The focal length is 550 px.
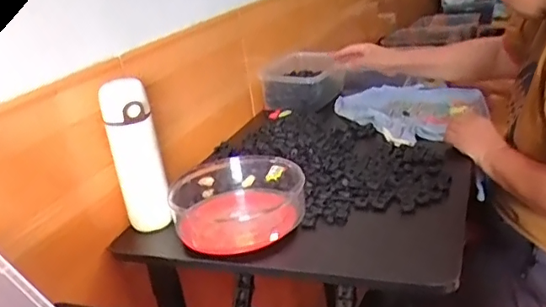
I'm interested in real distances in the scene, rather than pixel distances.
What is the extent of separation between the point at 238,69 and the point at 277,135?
0.287 m

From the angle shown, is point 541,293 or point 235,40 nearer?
point 541,293

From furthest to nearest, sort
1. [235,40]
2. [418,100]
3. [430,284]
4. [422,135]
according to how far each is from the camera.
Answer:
1. [418,100]
2. [235,40]
3. [422,135]
4. [430,284]

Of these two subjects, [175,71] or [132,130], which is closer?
[132,130]

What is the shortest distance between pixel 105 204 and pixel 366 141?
50.9 cm

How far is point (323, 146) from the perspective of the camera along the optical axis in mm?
1029

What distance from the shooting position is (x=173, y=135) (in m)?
1.381

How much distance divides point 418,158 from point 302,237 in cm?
30.1

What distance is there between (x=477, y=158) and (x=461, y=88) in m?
0.483

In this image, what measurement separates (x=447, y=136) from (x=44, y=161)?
2.293 feet

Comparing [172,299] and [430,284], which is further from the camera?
[172,299]

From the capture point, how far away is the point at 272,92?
1.310 meters

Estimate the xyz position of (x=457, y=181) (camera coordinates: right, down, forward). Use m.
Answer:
(0.297, 0.045, 0.880)

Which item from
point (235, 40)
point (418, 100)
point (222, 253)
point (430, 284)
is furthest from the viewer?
point (418, 100)

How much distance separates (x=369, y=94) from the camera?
141.6cm

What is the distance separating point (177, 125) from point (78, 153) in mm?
547

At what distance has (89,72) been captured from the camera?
2.652 feet

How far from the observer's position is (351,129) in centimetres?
112.2

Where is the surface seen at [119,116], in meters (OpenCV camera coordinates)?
(-0.216, -0.051, 0.769)

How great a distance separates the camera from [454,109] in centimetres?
120.4

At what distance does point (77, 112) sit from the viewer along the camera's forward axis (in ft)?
2.624

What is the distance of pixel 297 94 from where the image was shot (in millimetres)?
1275

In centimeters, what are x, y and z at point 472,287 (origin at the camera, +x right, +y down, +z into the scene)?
(35.3, 23.6, 97.1)
